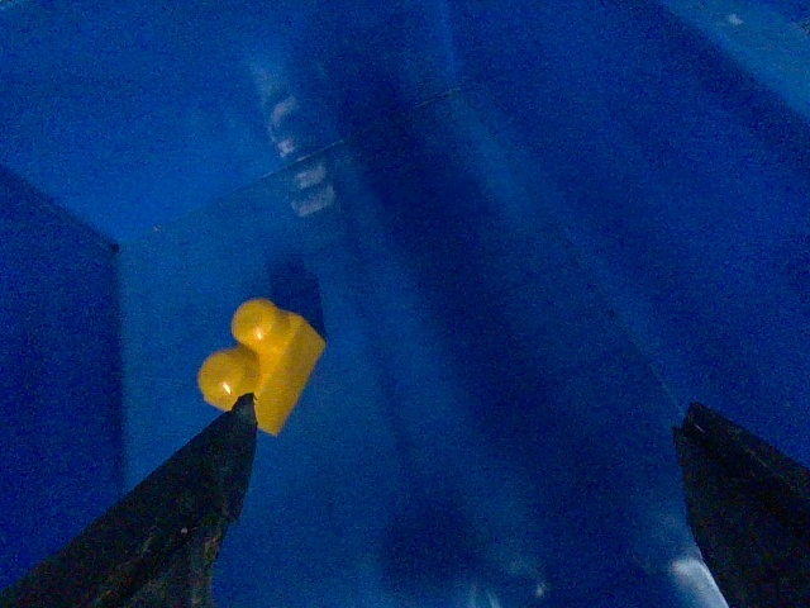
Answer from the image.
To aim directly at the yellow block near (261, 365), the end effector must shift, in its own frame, down.
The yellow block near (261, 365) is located 8.0 in from the end effector's fingertips.
